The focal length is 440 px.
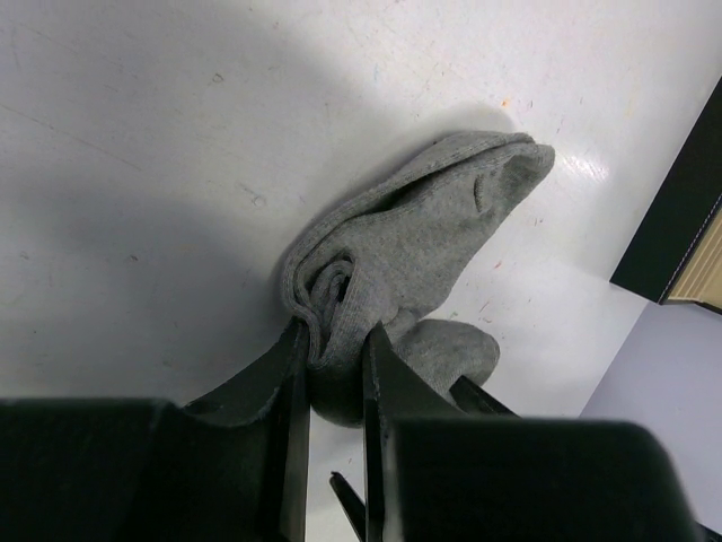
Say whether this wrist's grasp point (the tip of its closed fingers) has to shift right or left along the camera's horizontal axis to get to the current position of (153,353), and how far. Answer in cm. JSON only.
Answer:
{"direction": "left", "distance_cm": 5.3}

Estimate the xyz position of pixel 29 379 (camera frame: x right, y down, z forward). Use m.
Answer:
(-0.080, 0.026, 0.106)

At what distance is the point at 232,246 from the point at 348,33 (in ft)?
0.222

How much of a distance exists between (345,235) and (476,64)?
8.1 centimetres

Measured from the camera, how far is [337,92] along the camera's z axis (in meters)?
0.128

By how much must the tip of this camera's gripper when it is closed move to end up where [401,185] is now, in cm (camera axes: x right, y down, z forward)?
(2.0, -4.8, 0.3)

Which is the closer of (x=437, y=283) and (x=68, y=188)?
(x=68, y=188)

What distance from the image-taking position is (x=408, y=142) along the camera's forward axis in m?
0.156

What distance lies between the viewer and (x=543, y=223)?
262mm

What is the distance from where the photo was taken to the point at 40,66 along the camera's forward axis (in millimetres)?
82

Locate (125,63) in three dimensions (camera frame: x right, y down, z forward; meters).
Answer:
(-0.048, -0.044, 0.091)

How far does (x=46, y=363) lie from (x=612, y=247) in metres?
0.401

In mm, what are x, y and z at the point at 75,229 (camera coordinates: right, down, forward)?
(-64, -10, 98)

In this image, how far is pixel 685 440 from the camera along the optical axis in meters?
0.605

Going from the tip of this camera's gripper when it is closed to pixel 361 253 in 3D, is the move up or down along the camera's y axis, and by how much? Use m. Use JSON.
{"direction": "up", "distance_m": 0.025}

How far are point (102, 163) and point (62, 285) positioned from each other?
3.0 centimetres

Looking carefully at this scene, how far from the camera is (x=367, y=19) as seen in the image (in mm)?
124

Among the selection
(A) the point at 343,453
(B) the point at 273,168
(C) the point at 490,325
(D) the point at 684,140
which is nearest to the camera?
(B) the point at 273,168

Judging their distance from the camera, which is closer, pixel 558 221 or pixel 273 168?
pixel 273 168

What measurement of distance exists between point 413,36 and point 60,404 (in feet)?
0.454

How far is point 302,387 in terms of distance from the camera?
3.69 inches

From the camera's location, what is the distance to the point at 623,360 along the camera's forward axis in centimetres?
66.5

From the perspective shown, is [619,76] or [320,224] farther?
[619,76]

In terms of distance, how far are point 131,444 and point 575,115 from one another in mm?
255

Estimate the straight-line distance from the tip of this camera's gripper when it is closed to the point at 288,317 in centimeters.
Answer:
2.0

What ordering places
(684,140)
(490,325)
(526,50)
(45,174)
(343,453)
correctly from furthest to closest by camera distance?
(684,140) → (490,325) → (343,453) → (526,50) → (45,174)

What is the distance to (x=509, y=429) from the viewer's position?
0.110ft
